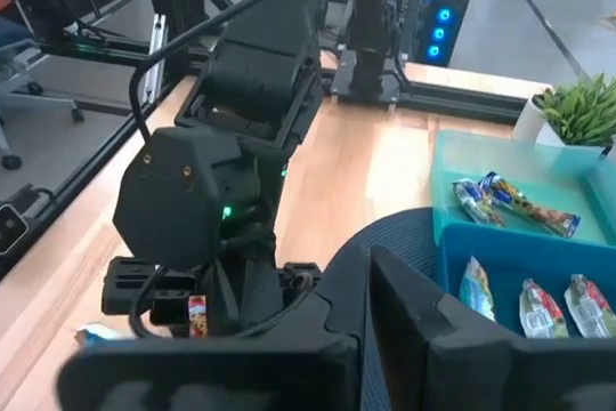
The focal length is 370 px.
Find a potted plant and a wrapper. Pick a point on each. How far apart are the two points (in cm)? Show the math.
Potted plant: at (584, 109), depth ≈ 52.1 cm
Wrapper: at (542, 315), depth ≈ 39.2 cm
Difference in the image plane ≈ 28.9 cm
Depth difference = 52.1 − 39.2 = 12.9 cm
Total distance = √(difference in the image plane² + depth difference²) = √(28.9² + 12.9²) = 31.6 cm
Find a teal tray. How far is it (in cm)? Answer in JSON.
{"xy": [572, 180], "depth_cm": 58.3}
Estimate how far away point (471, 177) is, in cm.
58.5
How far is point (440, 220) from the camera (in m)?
0.446
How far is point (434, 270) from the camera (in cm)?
44.2
